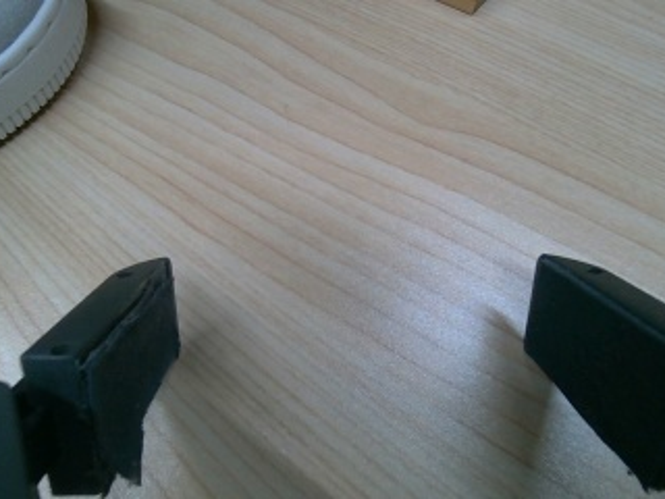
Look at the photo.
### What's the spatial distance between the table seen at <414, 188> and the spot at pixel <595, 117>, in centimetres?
6.3 cm

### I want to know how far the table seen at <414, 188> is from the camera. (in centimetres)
12.3 cm

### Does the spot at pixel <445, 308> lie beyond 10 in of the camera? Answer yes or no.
no

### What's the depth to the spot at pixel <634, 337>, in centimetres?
6.4 cm

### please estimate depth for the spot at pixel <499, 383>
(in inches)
3.9 in

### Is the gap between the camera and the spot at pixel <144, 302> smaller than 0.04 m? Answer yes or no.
no

